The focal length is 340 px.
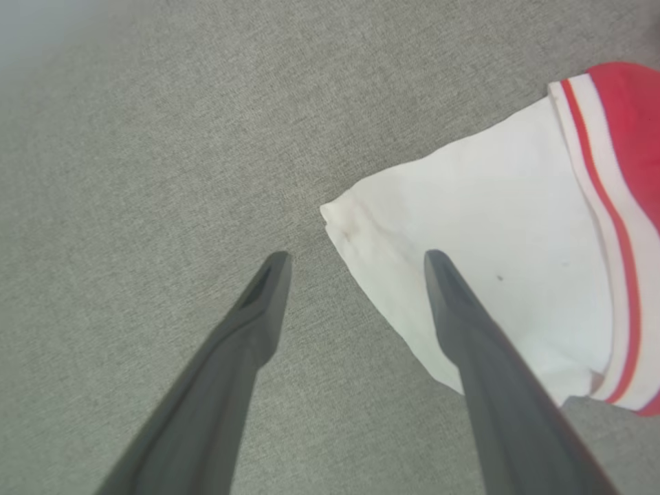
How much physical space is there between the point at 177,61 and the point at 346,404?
209 mm

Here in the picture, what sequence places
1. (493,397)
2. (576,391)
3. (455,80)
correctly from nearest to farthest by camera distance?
(493,397) → (576,391) → (455,80)

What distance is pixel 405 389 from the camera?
0.155 meters

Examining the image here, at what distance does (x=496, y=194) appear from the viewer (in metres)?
0.147

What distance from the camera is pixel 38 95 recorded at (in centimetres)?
22.4

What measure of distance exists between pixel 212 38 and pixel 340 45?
3.03 inches

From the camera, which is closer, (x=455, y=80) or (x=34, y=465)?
(x=455, y=80)

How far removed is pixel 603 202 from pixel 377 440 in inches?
5.87

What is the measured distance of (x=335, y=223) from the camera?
16.5 cm

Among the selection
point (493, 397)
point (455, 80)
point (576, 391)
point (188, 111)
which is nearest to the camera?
point (493, 397)

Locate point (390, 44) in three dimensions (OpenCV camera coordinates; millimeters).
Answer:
(30, -104, 165)

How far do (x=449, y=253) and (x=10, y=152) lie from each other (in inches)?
10.83

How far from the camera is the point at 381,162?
16.2cm

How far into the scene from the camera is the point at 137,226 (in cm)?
19.2

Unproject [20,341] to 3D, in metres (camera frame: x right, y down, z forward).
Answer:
(-0.179, 0.054, 0.208)

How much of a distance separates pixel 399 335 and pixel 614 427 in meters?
0.107

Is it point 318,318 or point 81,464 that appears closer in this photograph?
point 318,318

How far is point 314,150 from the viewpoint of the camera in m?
0.170

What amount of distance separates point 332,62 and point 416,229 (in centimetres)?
9.8

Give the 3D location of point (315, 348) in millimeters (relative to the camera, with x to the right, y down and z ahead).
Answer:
(-7, 49, 165)

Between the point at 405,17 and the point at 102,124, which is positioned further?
the point at 102,124

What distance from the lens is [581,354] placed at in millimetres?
130

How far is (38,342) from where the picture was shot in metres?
0.204
